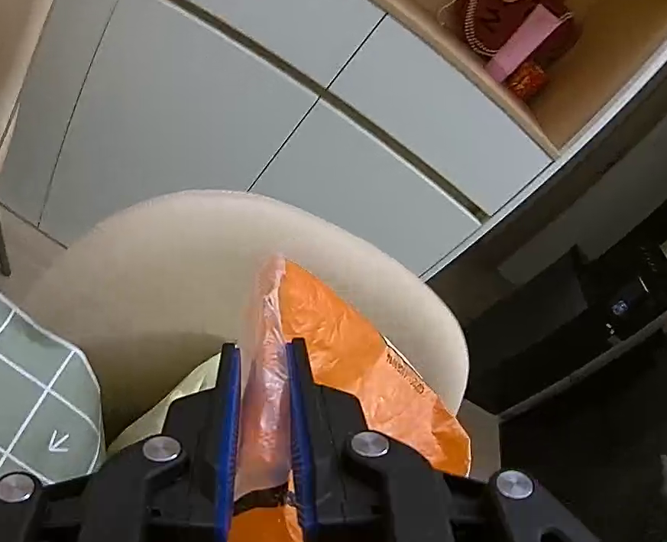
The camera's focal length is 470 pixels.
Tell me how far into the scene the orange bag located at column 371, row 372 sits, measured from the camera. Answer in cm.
Looking through the camera, the orange bag located at column 371, row 372 is about 13.0 cm away.

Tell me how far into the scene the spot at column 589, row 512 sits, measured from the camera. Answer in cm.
The distance between the lens and the spot at column 589, row 512 is 136.9 cm.

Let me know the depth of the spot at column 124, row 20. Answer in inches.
Seen from the camera, the spot at column 124, row 20 lies at a depth of 27.7 in.

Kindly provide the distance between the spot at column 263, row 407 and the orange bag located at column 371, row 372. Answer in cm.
As the crow flies, the spot at column 263, row 407 to the orange bag located at column 371, row 372 is 3.7 cm.

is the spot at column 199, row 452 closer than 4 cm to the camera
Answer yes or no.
No.

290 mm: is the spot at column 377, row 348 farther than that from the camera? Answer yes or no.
No.

